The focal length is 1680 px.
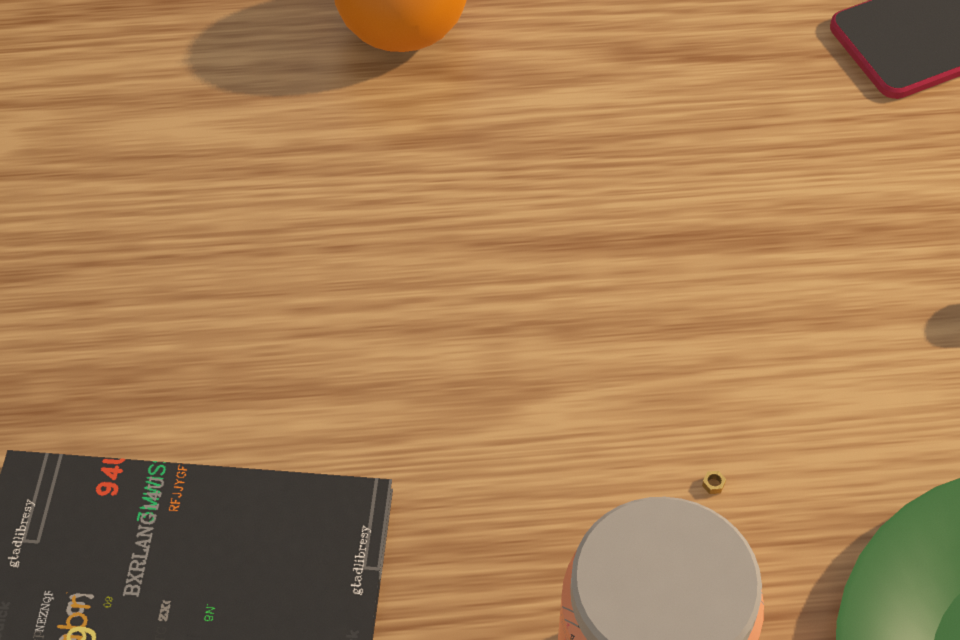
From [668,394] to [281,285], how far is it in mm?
208

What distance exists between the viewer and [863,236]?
887 mm

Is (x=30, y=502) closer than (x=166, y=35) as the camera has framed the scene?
Yes

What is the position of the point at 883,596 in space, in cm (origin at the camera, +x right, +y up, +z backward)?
(18.2, -12.5, -75.6)

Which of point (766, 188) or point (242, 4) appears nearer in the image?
point (766, 188)

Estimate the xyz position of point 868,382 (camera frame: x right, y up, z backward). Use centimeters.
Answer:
(19.4, -3.1, -83.5)

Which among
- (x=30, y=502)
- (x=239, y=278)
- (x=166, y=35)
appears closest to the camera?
(x=30, y=502)

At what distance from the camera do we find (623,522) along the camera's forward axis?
0.664m

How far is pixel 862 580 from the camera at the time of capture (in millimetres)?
758

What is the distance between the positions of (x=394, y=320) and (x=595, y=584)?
0.817 feet

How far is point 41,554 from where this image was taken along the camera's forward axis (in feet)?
2.533

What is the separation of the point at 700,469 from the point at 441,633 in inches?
5.91

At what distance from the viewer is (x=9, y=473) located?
796 mm

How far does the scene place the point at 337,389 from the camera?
0.834 metres

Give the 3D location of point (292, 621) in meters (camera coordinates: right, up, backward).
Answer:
(-0.084, -0.135, -0.753)

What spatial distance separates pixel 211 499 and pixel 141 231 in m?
0.176

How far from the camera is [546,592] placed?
2.530ft

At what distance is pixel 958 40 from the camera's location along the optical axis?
37.65 inches

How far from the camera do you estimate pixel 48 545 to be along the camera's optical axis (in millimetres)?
775

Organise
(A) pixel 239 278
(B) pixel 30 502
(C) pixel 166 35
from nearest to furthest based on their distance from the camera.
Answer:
(B) pixel 30 502, (A) pixel 239 278, (C) pixel 166 35

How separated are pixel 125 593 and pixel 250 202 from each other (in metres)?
0.238

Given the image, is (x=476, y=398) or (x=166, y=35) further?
(x=166, y=35)

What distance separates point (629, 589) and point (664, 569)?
16mm
